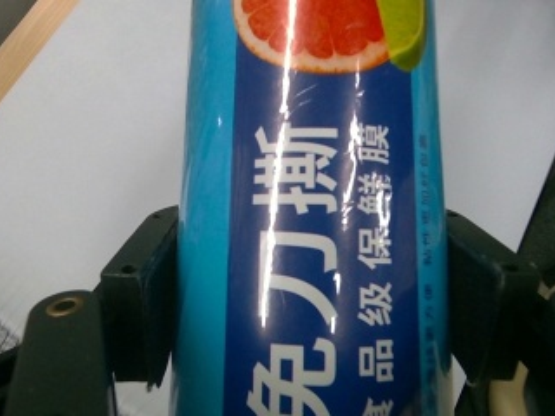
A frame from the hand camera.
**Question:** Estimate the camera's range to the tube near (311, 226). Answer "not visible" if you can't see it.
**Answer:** 2.6 inches

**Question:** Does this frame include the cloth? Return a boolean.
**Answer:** false

